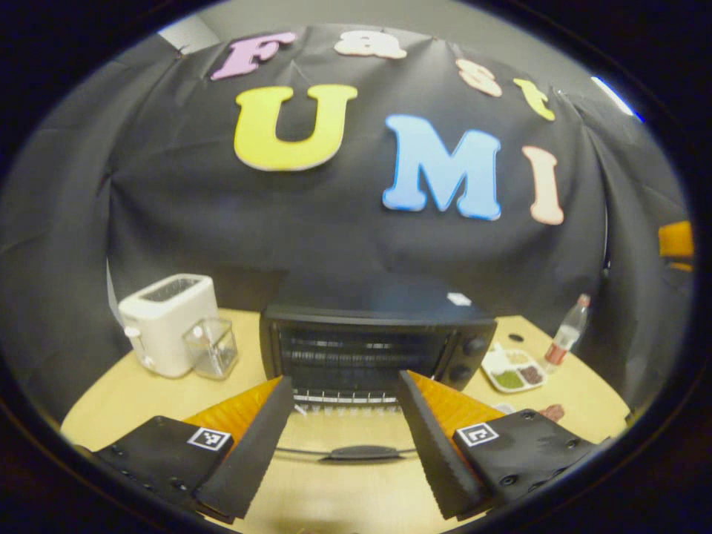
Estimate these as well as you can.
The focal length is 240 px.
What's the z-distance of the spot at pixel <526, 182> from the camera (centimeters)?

about 57.4 cm

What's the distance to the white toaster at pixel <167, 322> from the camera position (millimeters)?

about 304 mm

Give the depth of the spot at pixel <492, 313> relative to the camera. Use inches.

about 27.5 in

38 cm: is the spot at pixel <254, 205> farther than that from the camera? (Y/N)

Y

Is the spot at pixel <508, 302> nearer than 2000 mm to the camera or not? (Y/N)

Y

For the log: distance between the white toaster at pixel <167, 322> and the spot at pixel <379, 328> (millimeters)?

about 354 mm

